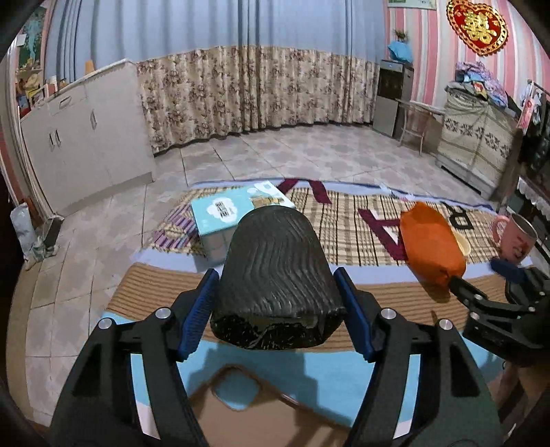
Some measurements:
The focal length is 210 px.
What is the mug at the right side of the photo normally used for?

It is used for drinking hot drinks such as tea or coffee.

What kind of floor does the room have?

A tiled floor

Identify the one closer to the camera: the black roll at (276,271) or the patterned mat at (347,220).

The black roll

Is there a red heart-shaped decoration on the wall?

Yes, there is.

